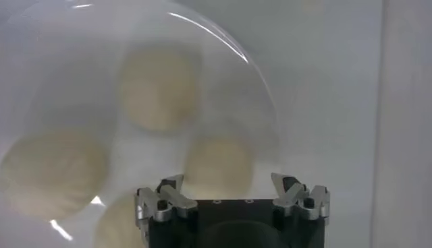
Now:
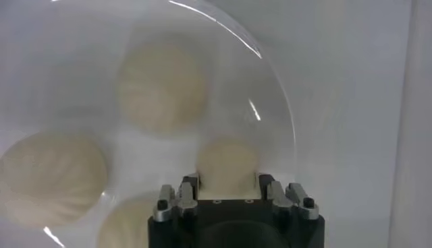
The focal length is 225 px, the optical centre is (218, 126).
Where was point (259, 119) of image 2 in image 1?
[247, 118]
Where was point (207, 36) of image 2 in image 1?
[198, 43]
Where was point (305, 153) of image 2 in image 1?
[290, 150]
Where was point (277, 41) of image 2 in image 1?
[262, 48]
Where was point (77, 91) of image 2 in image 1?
[79, 92]
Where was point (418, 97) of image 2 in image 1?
[389, 99]
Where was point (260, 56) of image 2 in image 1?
[246, 60]
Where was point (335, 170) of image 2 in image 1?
[318, 166]
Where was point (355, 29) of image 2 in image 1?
[331, 38]
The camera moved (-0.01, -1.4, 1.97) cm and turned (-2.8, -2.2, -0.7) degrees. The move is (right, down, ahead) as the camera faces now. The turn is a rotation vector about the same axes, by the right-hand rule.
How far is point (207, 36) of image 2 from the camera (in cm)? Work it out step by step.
In image 1: (198, 43)
Lens distortion: small
With the camera's turn undone = (198, 43) rotated by (2.8, 2.2, 0.7) degrees = (207, 30)
Disparity in y = 30 - 36 = -6 px, too small to triangulate
Estimated depth ~ 22.1 cm
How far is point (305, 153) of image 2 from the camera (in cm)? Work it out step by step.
In image 1: (290, 150)
Lens distortion: small
With the camera's turn undone = (290, 150) rotated by (2.8, 2.2, 0.7) degrees = (299, 140)
Disparity in y = 140 - 153 = -13 px
Pixels from centre = 140 - 126 = 14 px
Depth = (focal length * move down - pixels from centre * move ahead) / disparity = (225 * (-1.4) - 14 * 1.97) / (-13) = (-315 - 27.58) / (-13) = -342.58 / (-13) = 26.4 cm
